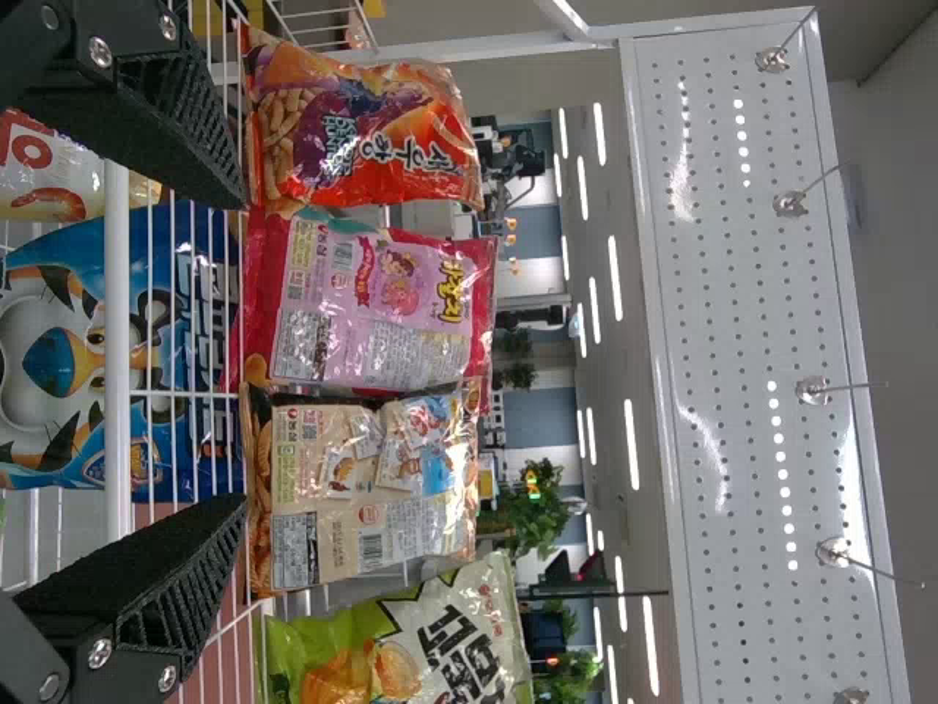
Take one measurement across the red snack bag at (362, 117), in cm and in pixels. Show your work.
Physical size ≈ 19.1 cm
Edge pixels: (249, 117), (465, 117)
Apparent size = 465 - 249 = 216 px
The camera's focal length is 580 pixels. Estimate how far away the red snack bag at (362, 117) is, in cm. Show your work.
Depth = focal length * physical size / apparent size = 580 * 19.1 / 216 = 51.3 cm
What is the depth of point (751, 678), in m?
0.47
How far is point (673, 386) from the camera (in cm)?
50.0
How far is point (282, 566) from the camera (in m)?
0.43
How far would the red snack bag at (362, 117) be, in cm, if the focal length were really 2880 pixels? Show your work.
Depth = focal length * physical size / apparent size = 2880 * 19.1 / 216 = 254.7 cm
